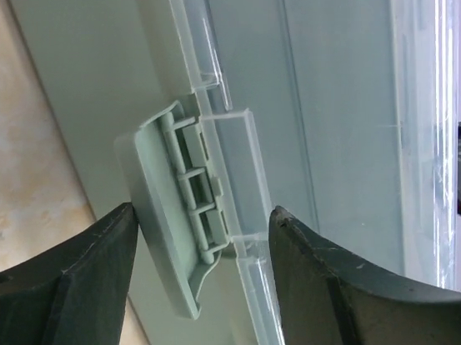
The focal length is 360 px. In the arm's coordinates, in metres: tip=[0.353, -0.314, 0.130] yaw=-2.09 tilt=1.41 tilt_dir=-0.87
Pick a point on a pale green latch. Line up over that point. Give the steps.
Pale green latch: at (163, 152)
Spot straight below the gripper: (166, 217)
Gap right in the picture ~ -0.006 m
Gap up in the picture ~ 0.028 m
Picture right, in the arm's axes = (cos(yaw), sin(yaw)) = (cos(-2.09), sin(-2.09)) = (-0.496, -0.868)
Picture up, in the arm's axes = (-sin(yaw), cos(yaw)) = (0.868, -0.496)
Move = gap right * picture right + gap up * picture up = -0.006 * (-0.496, -0.868) + 0.028 * (0.868, -0.496) = (0.027, -0.009) m
New position = tip + move = (0.353, -0.314) + (0.027, -0.009) = (0.380, -0.323) m
Length of the move = sqrt(0.027**2 + (-0.009)**2) = 0.028 m
Lined up before moving (within 0.02 m)? 0.028 >= 0.02, so no
